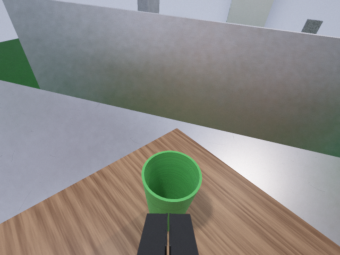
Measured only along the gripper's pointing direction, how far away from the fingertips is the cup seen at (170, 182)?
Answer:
163mm
